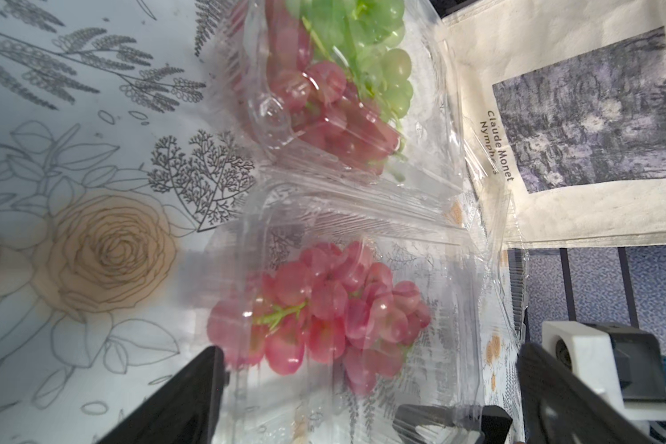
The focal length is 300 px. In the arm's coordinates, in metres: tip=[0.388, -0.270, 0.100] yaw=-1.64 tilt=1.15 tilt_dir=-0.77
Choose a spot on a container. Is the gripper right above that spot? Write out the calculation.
Container: pixel (317, 410)
Going straight down, the gripper lands at: (235, 336)
Error right in the image ≈ 0.061 m
Error up in the image ≈ -0.043 m
Image right, in the arm's axes = (cos(yaw), sin(yaw)) = (cos(-1.64), sin(-1.64)) = (-0.069, -0.998)
Image up, in the arm's axes = (-sin(yaw), cos(yaw)) = (0.998, -0.069)
Move = error right * image right + error up * image up = 0.061 * (-0.069, -0.998) + (-0.043) * (0.998, -0.069) = (-0.047, -0.058) m
Target = tip + move = (0.388, -0.270) + (-0.047, -0.058) = (0.341, -0.328) m
Distance to move = sqrt((-0.047)^2 + (-0.058)^2) = 0.075 m
Lined up (within 0.02 m)? 0.075 >= 0.02, so no
